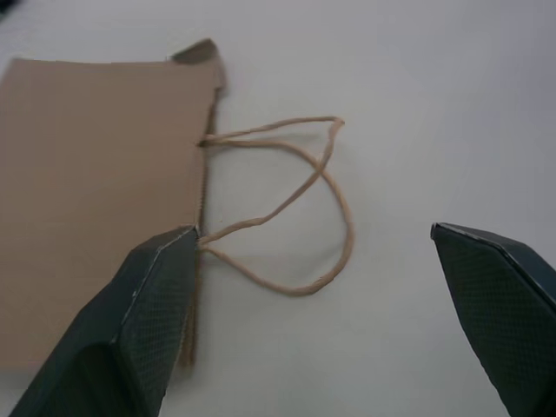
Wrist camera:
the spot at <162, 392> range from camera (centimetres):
7.0
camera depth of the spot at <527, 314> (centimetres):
6.3
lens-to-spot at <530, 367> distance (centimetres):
6.4
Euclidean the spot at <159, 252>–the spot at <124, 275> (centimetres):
0.9
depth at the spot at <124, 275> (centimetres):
6.6
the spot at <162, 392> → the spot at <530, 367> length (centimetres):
7.2
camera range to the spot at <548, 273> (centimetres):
6.5
